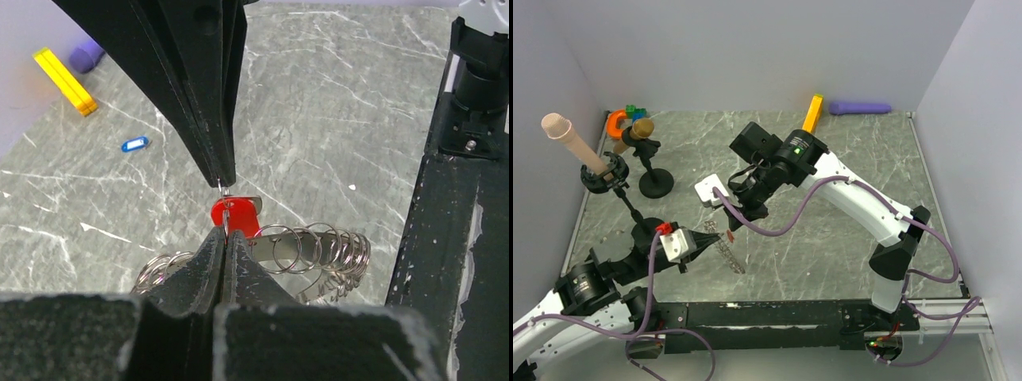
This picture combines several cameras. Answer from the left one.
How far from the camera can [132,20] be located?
0.104 m

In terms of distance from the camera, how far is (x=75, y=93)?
64.8 cm

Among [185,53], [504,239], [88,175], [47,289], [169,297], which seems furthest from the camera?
[88,175]

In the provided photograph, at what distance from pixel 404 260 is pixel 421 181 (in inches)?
4.49

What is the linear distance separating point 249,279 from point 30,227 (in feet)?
1.872

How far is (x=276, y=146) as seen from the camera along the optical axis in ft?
1.756

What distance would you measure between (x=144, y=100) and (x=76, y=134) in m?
0.141

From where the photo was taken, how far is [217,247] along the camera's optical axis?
11.7 centimetres

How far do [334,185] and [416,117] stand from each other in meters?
0.165

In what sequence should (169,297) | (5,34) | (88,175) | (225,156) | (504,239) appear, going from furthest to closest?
(5,34), (88,175), (504,239), (225,156), (169,297)

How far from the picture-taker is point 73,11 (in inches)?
3.84

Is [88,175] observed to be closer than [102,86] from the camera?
Yes

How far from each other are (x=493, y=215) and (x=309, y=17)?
0.511 meters

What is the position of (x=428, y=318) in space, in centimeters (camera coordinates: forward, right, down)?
(36.2, 17.6, 13.1)

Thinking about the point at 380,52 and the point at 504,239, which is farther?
the point at 380,52

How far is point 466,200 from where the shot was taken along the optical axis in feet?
1.396

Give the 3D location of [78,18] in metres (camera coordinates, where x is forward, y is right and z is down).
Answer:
(0.100, -0.050, -0.049)

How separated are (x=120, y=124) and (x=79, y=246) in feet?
0.797

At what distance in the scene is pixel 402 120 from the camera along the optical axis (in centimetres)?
51.8

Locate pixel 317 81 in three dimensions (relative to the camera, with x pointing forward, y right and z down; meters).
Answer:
(0.599, 0.106, -0.182)

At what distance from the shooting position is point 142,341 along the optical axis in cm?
3.6

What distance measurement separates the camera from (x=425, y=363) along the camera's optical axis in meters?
0.030

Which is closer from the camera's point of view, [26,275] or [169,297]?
[169,297]
